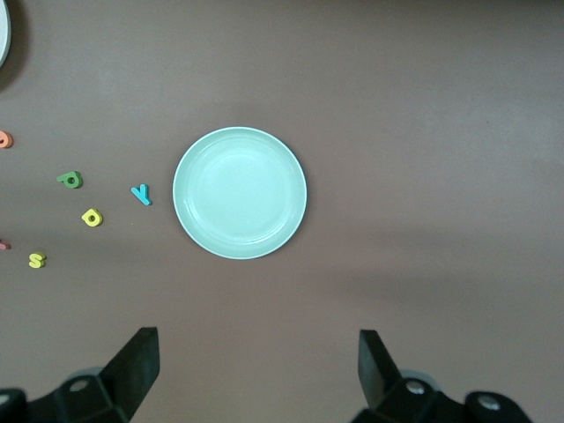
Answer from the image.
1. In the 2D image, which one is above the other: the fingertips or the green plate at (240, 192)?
the green plate at (240, 192)
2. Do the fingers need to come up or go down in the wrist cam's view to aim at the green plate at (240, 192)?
up
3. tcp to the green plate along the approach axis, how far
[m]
0.370 m
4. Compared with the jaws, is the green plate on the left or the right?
left
